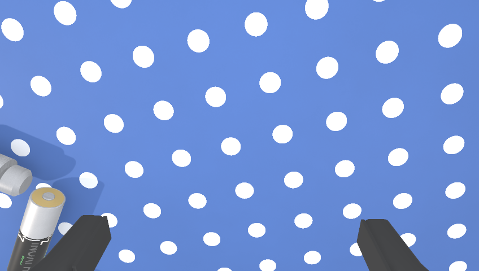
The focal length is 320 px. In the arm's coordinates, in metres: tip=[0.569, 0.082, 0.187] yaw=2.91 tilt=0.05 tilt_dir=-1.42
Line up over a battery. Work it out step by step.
Battery: at (36, 228)
Where the gripper would land: (241, 130)
Gap right in the picture ~ -0.134 m
Gap up in the picture ~ -0.062 m
Picture right, in the arm's axes = (cos(yaw), sin(yaw)) = (cos(2.91), sin(2.91)) = (-0.973, 0.230)
Picture up, in the arm's axes = (-sin(yaw), cos(yaw)) = (-0.230, -0.973)
Move = gap right * picture right + gap up * picture up = -0.134 * (-0.973, 0.230) + (-0.062) * (-0.230, -0.973) = (0.145, 0.030) m
Goal = tip + move = (0.569, 0.082) + (0.145, 0.030) = (0.714, 0.112) m
Length of the move = sqrt(0.145**2 + 0.030**2) = 0.148 m
Lined up before moving (within 0.02 m)? 0.148 >= 0.02, so no
